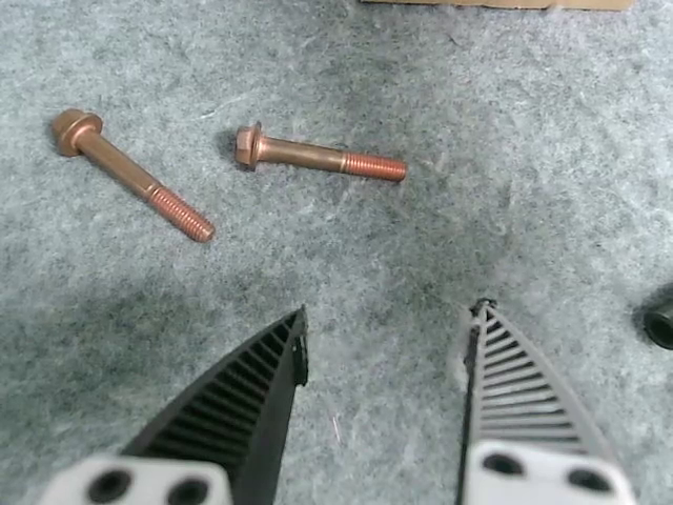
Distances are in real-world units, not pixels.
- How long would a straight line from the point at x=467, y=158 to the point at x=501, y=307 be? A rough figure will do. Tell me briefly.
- Somewhere around 7 centimeters.
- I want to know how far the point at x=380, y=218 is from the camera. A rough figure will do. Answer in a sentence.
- It's 21 centimeters away.
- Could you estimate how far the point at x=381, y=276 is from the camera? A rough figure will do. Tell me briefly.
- Roughly 20 centimeters from the viewpoint.
